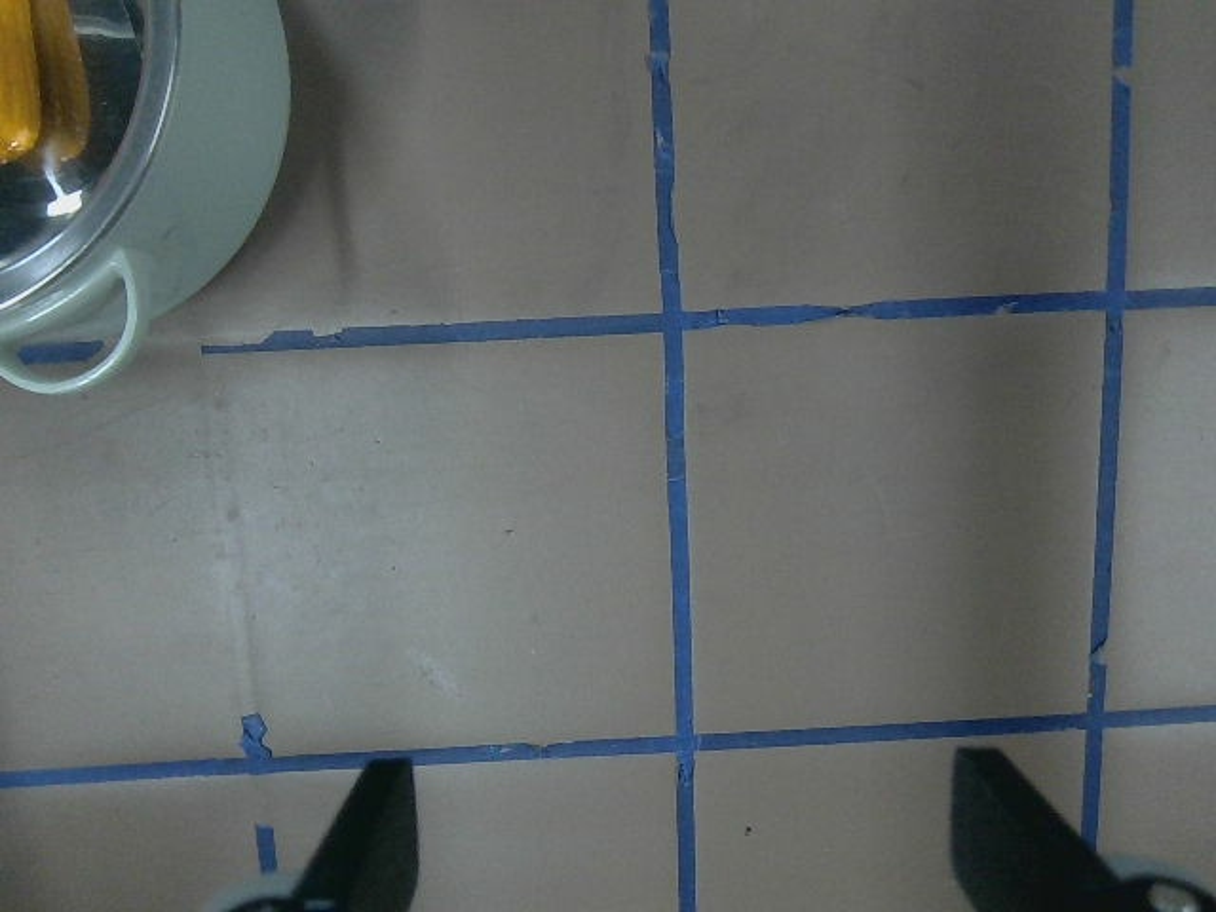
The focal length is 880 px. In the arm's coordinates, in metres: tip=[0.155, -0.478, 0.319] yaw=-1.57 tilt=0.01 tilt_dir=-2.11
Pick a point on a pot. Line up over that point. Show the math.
Pot: pixel (208, 173)
Where the gripper would land: (632, 504)
Error right in the picture ≈ -0.176 m
Error up in the picture ≈ 0.157 m
Picture right, in the arm's axes = (cos(yaw), sin(yaw)) = (cos(-1.57), sin(-1.57)) = (0.001, -1.000)
Picture up, in the arm's axes = (-sin(yaw), cos(yaw)) = (1.000, 0.001)
Move = error right * picture right + error up * picture up = -0.176 * (0.001, -1.000) + 0.157 * (1.000, 0.001) = (0.157, 0.176) m
Target = tip + move = (0.155, -0.478) + (0.157, 0.176) = (0.312, -0.302) m
Distance to move = sqrt(0.157^2 + 0.176^2) = 0.236 m
Already lined up (within 0.02 m)? 0.236 >= 0.02, so no
